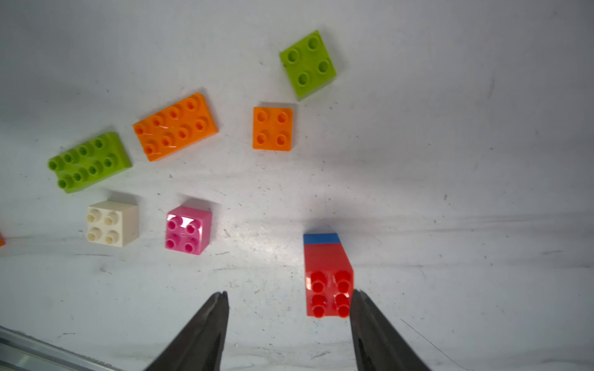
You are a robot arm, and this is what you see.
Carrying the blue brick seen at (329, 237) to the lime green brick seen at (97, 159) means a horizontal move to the left in the frame.
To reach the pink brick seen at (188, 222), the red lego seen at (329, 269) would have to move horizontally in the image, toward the left.
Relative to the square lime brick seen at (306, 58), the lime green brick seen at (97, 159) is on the left in the image.
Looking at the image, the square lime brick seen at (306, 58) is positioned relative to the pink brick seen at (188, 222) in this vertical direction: up.
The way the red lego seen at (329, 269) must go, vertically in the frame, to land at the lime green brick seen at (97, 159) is up.
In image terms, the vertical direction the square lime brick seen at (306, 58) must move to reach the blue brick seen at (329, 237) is down.
